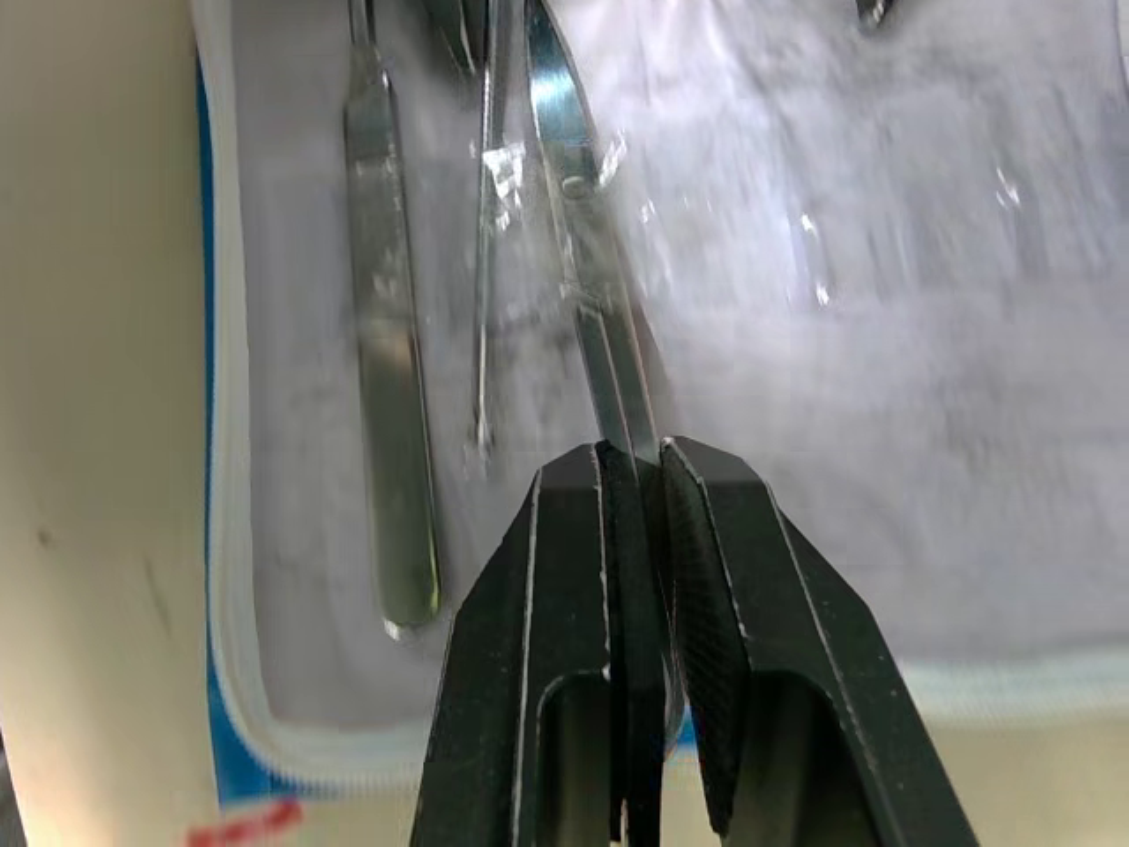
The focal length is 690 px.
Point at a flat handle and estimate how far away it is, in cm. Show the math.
Pixel: (392, 443)
Endpoints: (354, 321), (416, 315)
Size in pixels = sqrt((416 - 354)^2 + (321 - 315)^2) = 62 px
Actual size ≈ 1.0 cm
Distance from the camera = focal length * actual size / size in pixels = 690 * 1.0 / 62 = 11.1 cm
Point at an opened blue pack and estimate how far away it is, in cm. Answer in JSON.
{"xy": [217, 532], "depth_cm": 10.7}
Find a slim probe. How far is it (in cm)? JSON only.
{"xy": [485, 232], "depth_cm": 11.2}
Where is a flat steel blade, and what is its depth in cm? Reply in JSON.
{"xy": [586, 318], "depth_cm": 10.9}
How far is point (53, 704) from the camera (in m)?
0.103
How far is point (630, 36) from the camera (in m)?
0.115
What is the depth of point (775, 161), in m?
0.116
